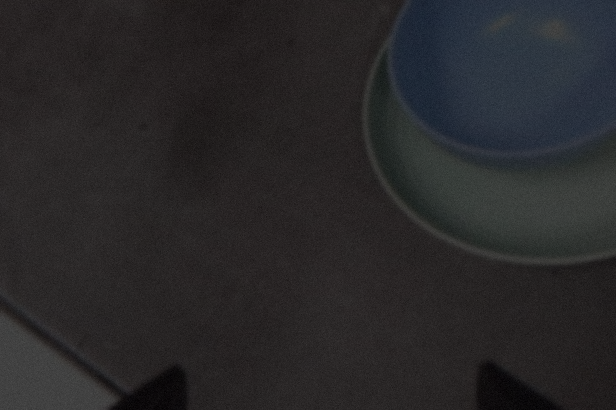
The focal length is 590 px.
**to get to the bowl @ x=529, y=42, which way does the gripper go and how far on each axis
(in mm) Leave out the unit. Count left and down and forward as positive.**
[-121, -56, +275]

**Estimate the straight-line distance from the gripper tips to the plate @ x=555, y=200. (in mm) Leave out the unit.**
236

